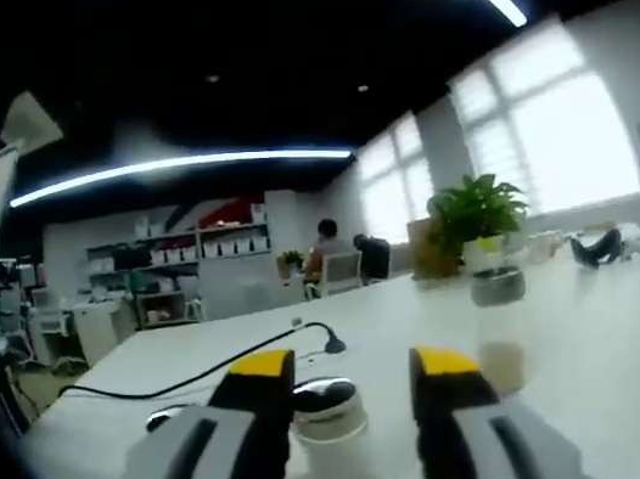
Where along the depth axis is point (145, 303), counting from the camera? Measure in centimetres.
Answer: 401 cm
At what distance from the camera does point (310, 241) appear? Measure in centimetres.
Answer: 527 cm
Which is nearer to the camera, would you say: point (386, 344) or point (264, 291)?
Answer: Point (386, 344)
